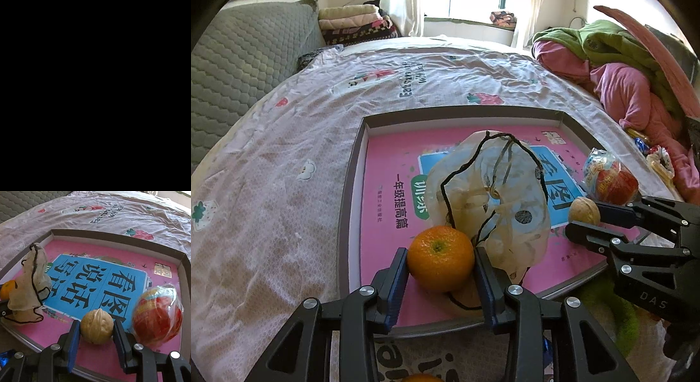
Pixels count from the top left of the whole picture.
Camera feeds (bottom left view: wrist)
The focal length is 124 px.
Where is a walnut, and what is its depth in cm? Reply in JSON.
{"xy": [97, 326], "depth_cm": 11.0}
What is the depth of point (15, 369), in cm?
5.0
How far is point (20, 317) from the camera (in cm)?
12.0
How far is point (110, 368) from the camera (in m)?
0.105
